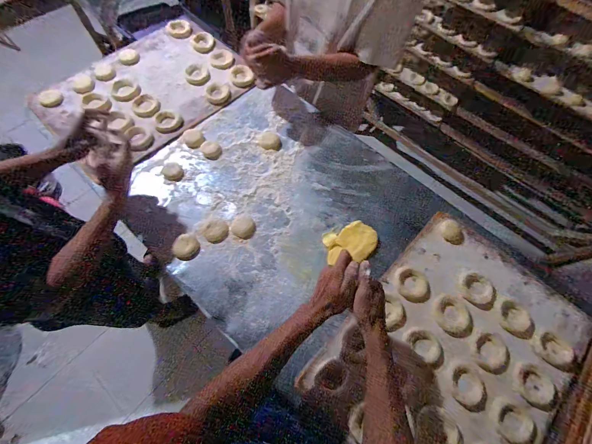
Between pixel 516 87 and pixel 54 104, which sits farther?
pixel 516 87

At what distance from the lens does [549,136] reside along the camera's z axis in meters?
1.133

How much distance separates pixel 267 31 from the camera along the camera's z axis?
0.889m

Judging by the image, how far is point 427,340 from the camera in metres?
0.575

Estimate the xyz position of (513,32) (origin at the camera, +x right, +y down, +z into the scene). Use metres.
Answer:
(0.873, -0.757, 1.078)

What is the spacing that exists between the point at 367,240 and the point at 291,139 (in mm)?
373

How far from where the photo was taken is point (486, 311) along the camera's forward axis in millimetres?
601

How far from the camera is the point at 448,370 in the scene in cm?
55.9

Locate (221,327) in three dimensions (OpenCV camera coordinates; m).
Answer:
(-0.160, 0.229, 0.582)

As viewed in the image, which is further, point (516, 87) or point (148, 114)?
point (516, 87)

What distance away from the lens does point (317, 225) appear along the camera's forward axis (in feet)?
2.259

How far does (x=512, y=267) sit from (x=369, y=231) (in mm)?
356

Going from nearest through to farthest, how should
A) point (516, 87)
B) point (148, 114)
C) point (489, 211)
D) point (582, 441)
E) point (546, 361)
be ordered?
1. point (582, 441)
2. point (546, 361)
3. point (148, 114)
4. point (516, 87)
5. point (489, 211)

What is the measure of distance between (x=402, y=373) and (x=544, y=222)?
131.7 cm

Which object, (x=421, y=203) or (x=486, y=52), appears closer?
(x=421, y=203)

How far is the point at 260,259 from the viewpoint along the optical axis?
647mm

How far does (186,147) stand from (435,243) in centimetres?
72.1

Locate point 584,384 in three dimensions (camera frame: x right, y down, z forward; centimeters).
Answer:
(57.9, 32.6, 54.1)

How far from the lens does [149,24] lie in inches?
78.10

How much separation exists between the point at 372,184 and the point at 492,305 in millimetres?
398

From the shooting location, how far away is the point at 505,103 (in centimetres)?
123.5

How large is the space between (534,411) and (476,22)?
1383mm

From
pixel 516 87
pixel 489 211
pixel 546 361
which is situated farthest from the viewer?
pixel 489 211
